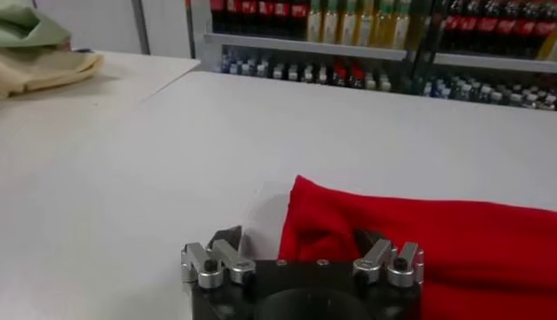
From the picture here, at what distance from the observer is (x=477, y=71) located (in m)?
1.416

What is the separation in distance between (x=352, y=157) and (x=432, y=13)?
3.238 feet

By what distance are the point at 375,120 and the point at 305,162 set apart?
0.171 meters

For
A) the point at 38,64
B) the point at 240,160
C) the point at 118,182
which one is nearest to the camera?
the point at 118,182

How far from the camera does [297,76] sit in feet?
4.459

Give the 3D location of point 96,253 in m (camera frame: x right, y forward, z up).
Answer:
(-0.141, 0.220, -0.069)

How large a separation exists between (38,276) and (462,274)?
305mm

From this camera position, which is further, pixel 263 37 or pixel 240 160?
pixel 263 37

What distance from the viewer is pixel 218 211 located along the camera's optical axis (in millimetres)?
264

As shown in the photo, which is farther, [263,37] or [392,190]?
[263,37]

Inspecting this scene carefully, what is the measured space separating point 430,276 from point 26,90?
0.591 meters

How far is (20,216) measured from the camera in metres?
0.246

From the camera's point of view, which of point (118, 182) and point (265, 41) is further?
point (265, 41)

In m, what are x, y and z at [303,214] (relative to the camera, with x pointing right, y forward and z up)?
(0.020, 0.240, -0.042)

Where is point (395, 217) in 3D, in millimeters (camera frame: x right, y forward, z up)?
(107, 261, -49)

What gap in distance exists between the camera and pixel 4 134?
35.2cm

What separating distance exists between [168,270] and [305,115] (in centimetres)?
30.5

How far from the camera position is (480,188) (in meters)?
0.316

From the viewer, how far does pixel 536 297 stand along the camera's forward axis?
7.91 inches

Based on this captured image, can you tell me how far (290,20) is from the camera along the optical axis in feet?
3.989

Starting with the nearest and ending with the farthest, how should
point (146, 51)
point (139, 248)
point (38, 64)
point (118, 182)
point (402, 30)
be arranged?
point (139, 248) → point (118, 182) → point (38, 64) → point (402, 30) → point (146, 51)

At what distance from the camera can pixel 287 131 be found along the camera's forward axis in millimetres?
397

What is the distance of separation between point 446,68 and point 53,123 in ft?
5.241
